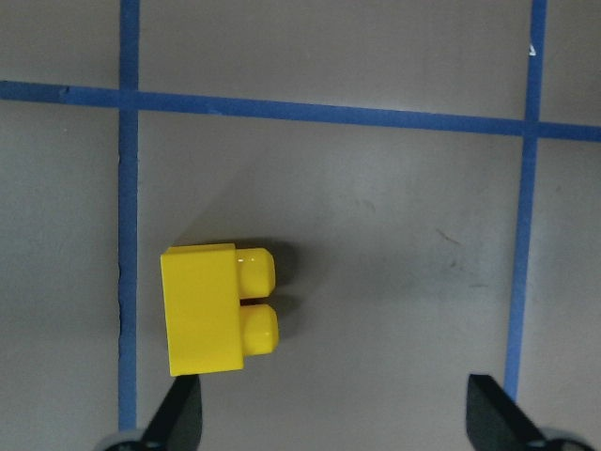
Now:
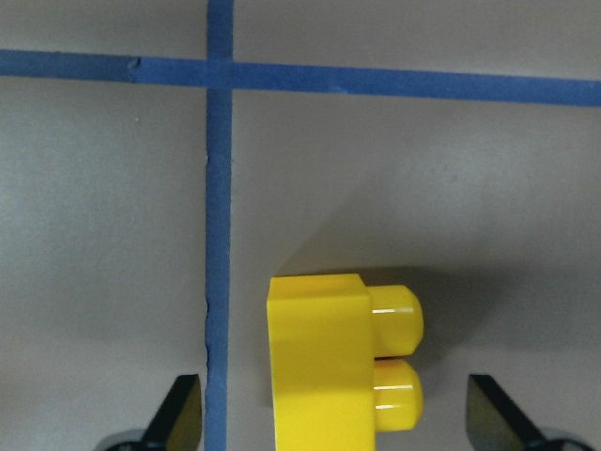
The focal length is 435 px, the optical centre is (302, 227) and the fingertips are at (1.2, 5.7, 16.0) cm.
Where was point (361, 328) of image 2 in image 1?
[228, 274]
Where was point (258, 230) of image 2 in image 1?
[158, 212]
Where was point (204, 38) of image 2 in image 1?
[117, 74]
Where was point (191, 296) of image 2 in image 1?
[106, 263]
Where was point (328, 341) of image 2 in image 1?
[205, 284]
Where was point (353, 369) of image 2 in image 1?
[224, 305]
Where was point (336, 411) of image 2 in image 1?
[213, 336]
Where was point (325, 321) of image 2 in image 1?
[203, 269]
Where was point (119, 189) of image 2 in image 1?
[50, 182]
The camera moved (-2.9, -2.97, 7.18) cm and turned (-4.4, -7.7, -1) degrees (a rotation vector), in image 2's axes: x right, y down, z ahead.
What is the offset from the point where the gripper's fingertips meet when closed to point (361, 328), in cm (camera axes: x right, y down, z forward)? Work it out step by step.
Match in image 1: (228, 274)
Lens distortion: small
With the camera's turn undone = (228, 274) rotated by (4.4, 7.7, 1) degrees = (287, 239)
Shift in y = 239 − 328 = -89 px
Pixels from centre = 239 − 227 = 12 px
Depth = (focal length × move down − pixels from centre × move ahead) / shift = (435 × (-2.97) − 12 × 7.18) / (-89) = (-1291.95 − 86.16) / (-89) = -1378.11 / (-89) = 15.5 cm
Right of the camera = (x − centre x) × depth / focal length = (361 − 302) × 15.5 / 435 = 2.1 cm
Down from the camera = (y − centre y) × depth / focal length = (328 − 227) × 15.5 / 435 = 3.6 cm
Offset = (right, down, depth) − fingertips = (2.1, 3.6, 15.5) − (1.2, 5.7, 16.0) = (0.9, -2.1, -0.5) cm
Is that point where the fingertips would close? no
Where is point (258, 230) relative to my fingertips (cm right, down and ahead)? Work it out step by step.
Match in image 1: (158, 212)
Lens distortion: small
With the camera's turn undone = (158, 212) rotated by (4.4, 7.7, 1) degrees = (220, 177)
Shift in y = 177 − 230 = -53 px
Pixels from centre = 177 − 227 = -50 px
Depth = (focal length × move down − pixels from centre × move ahead) / shift = (435 × (-2.97) − (-50) × 7.18) / (-53) = (-1291.95 − (-359)) / (-53) = -932.95 / (-53) = 17.6 cm
Right of the camera = (x − centre x) × depth / focal length = (258 − 302) × 17.6 / 435 = -1.8 cm
Down from the camera = (y − centre y) × depth / focal length = (230 − 227) × 17.6 / 435 = 0.1 cm
Offset = (right, down, depth) − fingertips = (-1.8, 0.1, 17.6) − (1.2, 5.7, 16.0) = (-3.0, -5.6, 1.6) cm
Is that point where the fingertips would close? no
